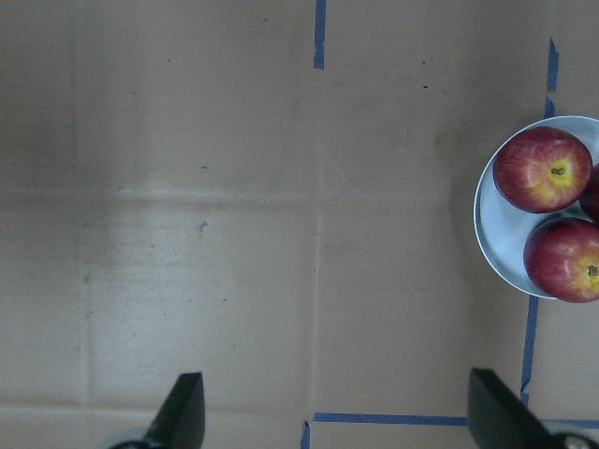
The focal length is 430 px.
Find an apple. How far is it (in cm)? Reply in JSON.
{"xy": [541, 168], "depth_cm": 37.7}
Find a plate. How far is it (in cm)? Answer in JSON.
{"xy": [504, 226], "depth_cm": 44.6}
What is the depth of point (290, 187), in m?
0.450
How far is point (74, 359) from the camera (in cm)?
46.9
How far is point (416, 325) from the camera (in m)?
0.464
